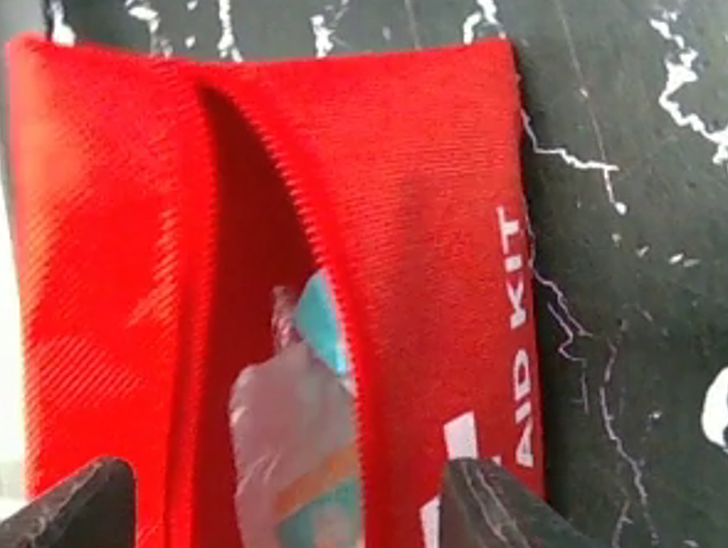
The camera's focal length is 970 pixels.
1. For this image, determine the depth of the surface at column 378, row 154. Answer in mm. Just the number.
180
2. Depth of the surface at column 689, row 211 from the viewer? Answer in mm. Just the number.
228
3. Quick one: the surface at column 452, row 354 or the surface at column 462, row 546, which is farther out from the camera?
surface at column 452, row 354
4. Which sits in front relative to the camera, the surface at column 677, row 428 or the surface at column 220, row 482?
surface at column 220, row 482
5. what is distance of the surface at column 260, row 443 to the camera
Answer in mm. Just the number.
182
6. In three-dimensional space, how far apart are the surface at column 378, row 154 and the surface at column 220, row 482? Answer in mm. Just the number.
67
